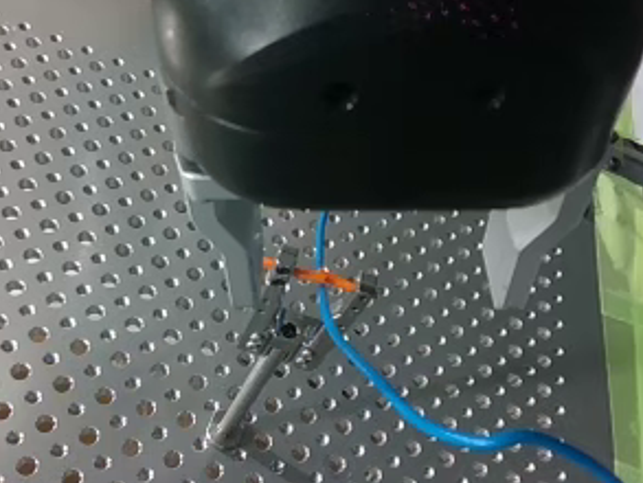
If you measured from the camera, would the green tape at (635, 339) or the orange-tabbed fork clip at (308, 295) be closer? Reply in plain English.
That would be the orange-tabbed fork clip.
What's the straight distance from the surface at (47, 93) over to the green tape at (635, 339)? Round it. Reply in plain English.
Best guess: 41 cm.
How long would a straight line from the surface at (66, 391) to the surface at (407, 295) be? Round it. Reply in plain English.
About 20 cm apart.
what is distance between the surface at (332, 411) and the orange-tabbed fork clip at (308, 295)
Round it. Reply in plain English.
About 7 cm.
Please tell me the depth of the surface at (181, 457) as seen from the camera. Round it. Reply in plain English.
Depth: 32 cm.
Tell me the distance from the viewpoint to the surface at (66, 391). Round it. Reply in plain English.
It's about 32 cm away.
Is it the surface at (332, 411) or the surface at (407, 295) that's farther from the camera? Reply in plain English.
The surface at (407, 295) is further away.
